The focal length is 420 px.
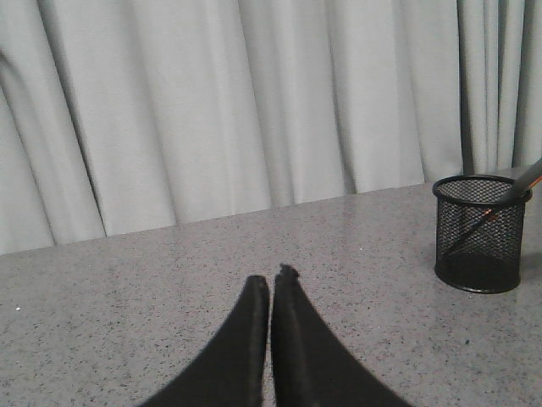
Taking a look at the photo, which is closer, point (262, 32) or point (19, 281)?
point (19, 281)

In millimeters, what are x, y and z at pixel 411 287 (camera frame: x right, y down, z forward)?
(147, 105, 442)

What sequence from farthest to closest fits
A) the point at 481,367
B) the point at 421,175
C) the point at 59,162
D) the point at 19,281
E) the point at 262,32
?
1. the point at 421,175
2. the point at 262,32
3. the point at 59,162
4. the point at 19,281
5. the point at 481,367

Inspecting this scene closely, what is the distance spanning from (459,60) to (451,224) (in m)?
0.44

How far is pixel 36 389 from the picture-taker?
0.35m

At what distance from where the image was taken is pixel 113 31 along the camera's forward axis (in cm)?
56.2

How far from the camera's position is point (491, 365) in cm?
32.8

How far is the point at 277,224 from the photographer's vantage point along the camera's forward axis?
2.068 feet

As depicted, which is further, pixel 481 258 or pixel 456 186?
pixel 456 186

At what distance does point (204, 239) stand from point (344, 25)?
0.39m

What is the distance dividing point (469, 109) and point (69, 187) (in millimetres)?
680

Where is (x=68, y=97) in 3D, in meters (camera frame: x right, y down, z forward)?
(-0.281, -0.122, 0.582)

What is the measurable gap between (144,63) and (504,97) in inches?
24.85

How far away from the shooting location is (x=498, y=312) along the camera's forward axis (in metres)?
0.39

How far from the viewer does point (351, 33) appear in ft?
2.11

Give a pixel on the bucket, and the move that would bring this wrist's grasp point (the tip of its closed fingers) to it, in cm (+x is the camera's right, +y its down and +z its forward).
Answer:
[479,236], offset (19.7, 1.4, 28.1)

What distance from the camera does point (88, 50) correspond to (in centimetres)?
55.7

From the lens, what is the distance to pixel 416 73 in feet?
2.35
